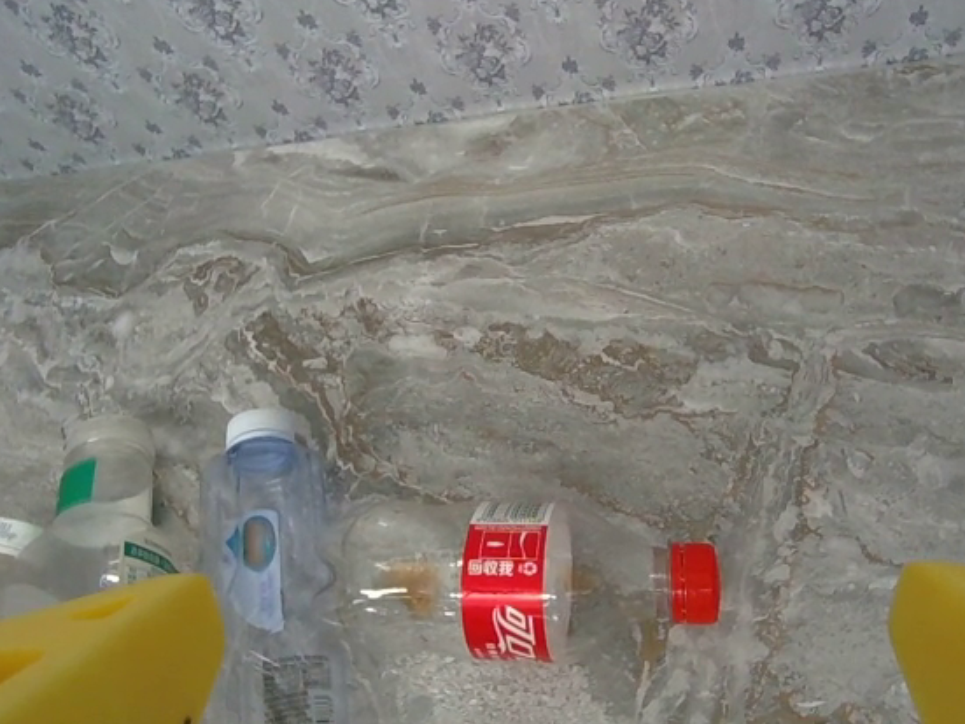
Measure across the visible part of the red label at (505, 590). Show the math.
True size ≈ 5.0 cm
Endpoints: (503, 522), (507, 659)
Size in pixels = √((507 - 503)² + (659 - 522)²) = 137 px
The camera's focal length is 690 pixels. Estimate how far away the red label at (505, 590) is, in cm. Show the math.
Depth = focal length · true size / size in pixels = 690 · 5.0 / 137 = 25.2 cm
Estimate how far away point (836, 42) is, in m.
0.46
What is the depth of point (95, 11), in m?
0.47
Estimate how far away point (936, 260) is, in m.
0.35
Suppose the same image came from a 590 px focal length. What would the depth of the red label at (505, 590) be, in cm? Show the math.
Depth = focal length · true size / size in pixels = 590 · 5.0 / 137 = 21.5 cm
